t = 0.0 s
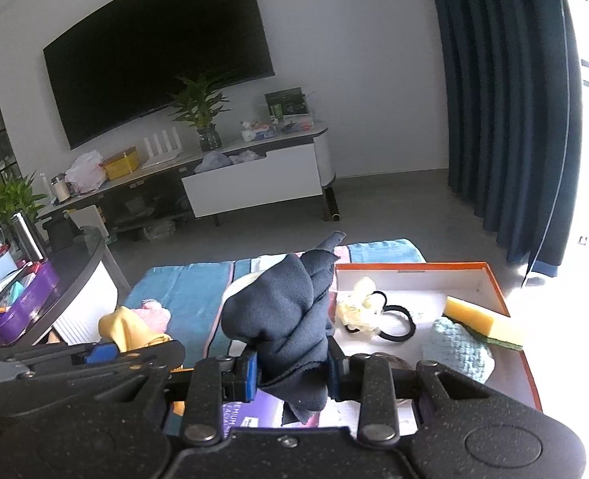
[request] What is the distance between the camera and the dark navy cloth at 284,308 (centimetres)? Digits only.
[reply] 11.8
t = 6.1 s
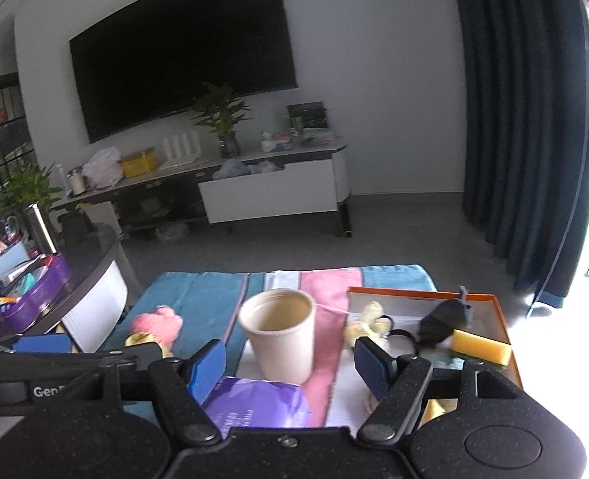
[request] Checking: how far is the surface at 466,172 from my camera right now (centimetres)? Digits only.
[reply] 137.2
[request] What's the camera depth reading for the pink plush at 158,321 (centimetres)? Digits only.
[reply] 42.4
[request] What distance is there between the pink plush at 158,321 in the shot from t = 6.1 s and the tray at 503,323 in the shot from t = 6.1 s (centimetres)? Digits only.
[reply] 49.3
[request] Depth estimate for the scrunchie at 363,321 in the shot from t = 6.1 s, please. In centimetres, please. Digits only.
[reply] 37.2
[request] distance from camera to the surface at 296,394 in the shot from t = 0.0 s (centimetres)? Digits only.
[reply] 11.6
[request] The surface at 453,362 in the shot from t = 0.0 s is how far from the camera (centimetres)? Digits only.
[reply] 24.4
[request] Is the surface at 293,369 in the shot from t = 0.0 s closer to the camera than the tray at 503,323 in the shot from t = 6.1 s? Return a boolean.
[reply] True
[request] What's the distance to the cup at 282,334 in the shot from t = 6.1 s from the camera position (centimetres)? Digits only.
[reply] 29.4
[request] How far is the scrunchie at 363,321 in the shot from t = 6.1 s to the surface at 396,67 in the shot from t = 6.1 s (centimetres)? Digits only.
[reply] 140.5
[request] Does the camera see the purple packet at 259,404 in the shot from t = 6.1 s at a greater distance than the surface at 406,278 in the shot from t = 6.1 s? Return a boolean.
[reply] False
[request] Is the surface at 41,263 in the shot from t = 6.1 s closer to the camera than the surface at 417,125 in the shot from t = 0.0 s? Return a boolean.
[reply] True
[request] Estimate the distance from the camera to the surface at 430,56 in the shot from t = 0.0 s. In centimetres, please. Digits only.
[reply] 124.9
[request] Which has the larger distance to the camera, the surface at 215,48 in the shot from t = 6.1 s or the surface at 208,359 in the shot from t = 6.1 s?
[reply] surface at 215,48 in the shot from t = 6.1 s
